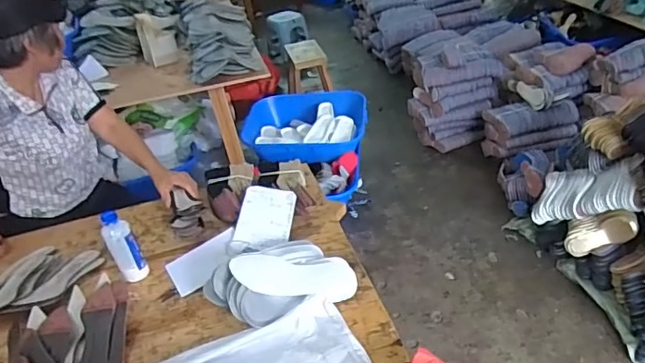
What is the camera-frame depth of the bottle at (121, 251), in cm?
112.9
